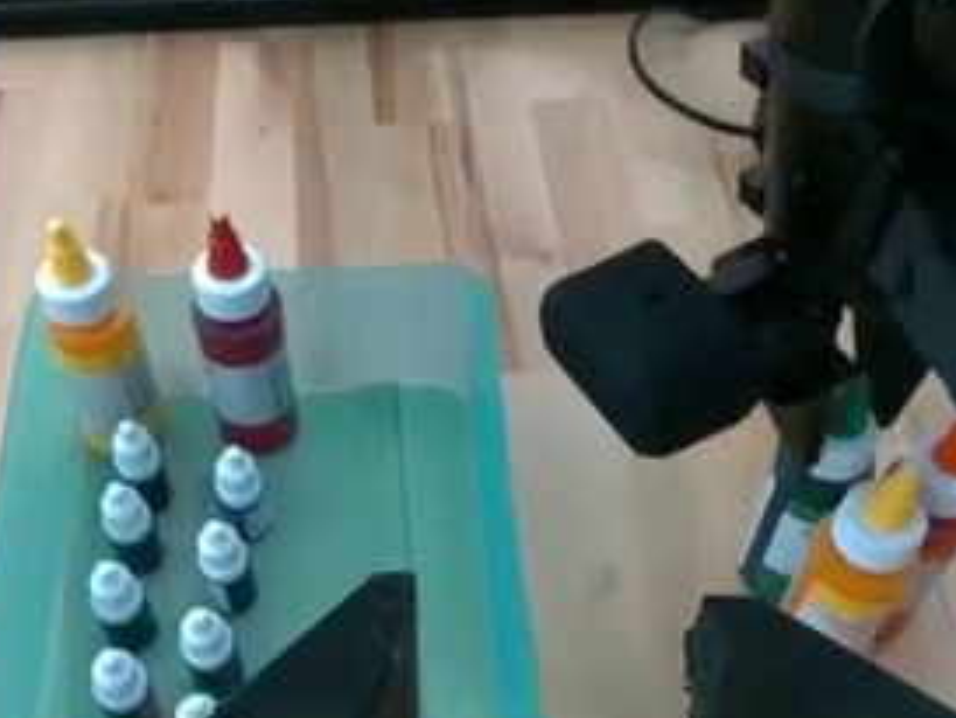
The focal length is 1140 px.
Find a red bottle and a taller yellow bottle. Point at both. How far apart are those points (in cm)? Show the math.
Red bottle: pixel (232, 292), depth ≈ 41.8 cm
Taller yellow bottle: pixel (92, 330), depth ≈ 42.5 cm
Gap across the image ≈ 5.6 cm
Depth gap = 42.5 − 41.8 = 0.7 cm
Total distance = √(gap across the image² + depth gap²) = √(5.6² + 0.7²) = 5.6 cm
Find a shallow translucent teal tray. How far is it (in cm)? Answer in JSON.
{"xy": [390, 485], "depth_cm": 48.1}
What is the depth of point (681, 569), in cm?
46.1
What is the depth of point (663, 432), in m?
0.30
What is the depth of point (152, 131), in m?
0.62
